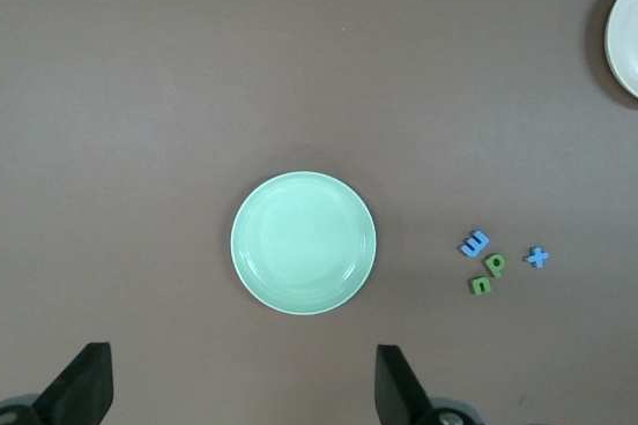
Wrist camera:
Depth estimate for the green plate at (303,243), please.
Approximately 25.2 inches.

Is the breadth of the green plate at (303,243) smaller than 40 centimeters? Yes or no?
Yes

